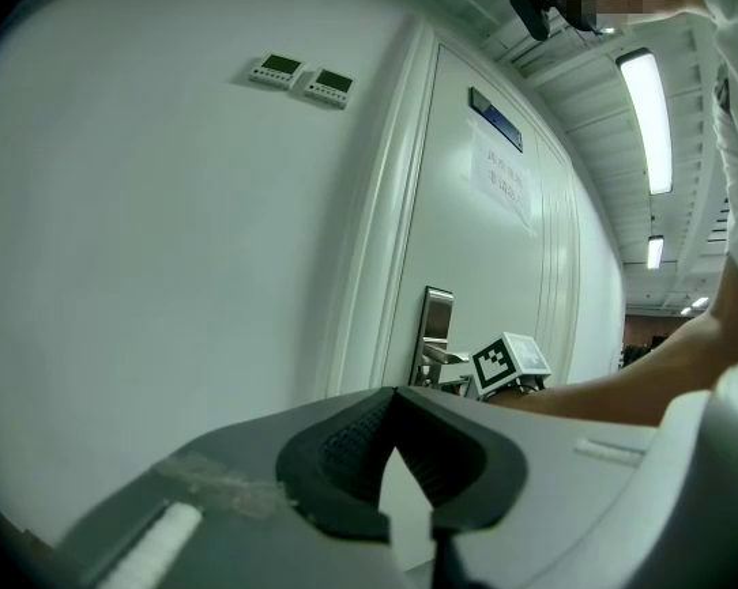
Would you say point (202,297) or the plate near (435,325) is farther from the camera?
the plate near (435,325)
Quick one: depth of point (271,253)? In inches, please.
roughly 11.0 inches
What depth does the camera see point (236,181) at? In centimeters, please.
roughly 25.0 centimeters
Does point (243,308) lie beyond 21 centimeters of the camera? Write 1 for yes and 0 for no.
1
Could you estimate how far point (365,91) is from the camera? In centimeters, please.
roughly 30.5 centimeters
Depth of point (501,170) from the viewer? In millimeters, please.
roughly 476 millimeters
